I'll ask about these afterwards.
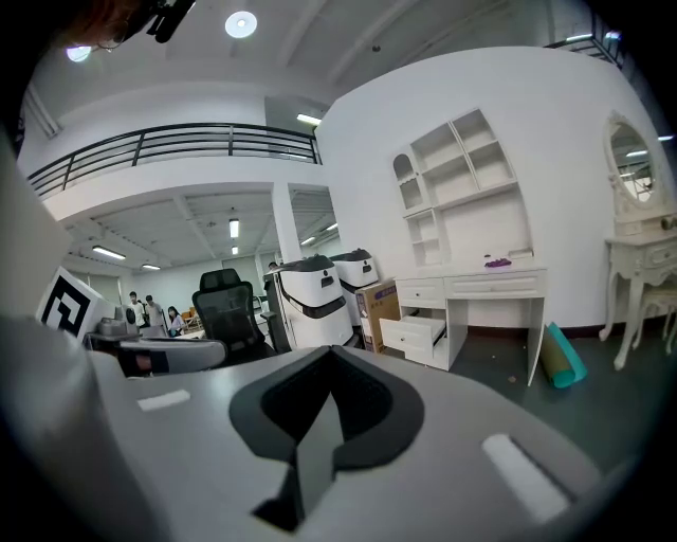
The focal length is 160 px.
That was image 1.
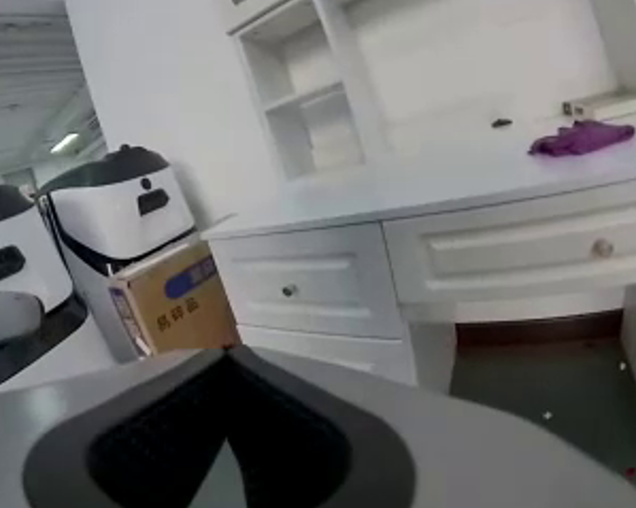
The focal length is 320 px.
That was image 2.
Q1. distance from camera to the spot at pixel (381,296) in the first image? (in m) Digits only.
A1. 1.46

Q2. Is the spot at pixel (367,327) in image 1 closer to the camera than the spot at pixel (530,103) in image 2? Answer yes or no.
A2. No

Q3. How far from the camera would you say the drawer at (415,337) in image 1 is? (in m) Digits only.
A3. 0.86

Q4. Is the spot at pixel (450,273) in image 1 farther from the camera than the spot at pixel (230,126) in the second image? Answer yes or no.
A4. No

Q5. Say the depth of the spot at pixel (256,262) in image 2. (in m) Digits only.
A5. 0.63

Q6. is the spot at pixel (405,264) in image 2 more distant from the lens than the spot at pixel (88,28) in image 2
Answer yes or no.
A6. No

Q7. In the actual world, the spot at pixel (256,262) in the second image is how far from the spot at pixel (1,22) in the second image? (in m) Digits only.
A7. 2.51

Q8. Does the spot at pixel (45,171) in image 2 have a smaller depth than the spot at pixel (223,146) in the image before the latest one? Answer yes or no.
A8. No

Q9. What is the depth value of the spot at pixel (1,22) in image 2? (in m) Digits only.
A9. 1.11

